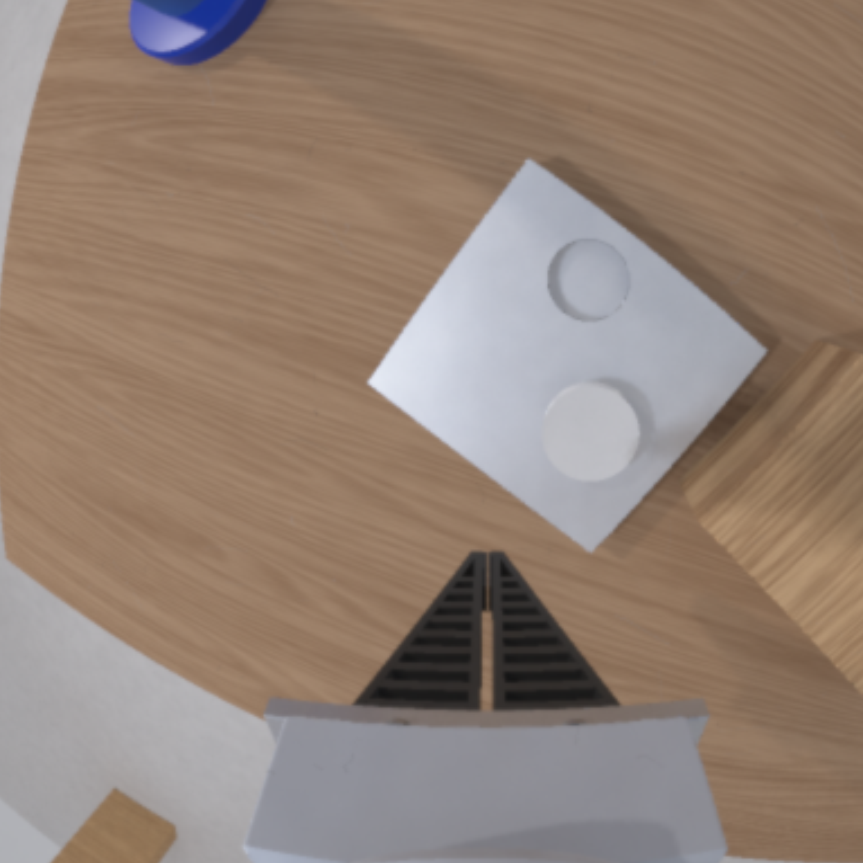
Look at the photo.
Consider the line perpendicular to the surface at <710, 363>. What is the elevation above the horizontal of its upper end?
approximately 90 degrees
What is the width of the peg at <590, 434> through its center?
approximately 4 centimeters
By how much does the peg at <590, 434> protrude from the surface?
approximately 1 centimeter
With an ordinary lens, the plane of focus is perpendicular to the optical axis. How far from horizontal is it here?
approximately 21 degrees
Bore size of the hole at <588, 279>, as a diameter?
approximately 3 centimeters
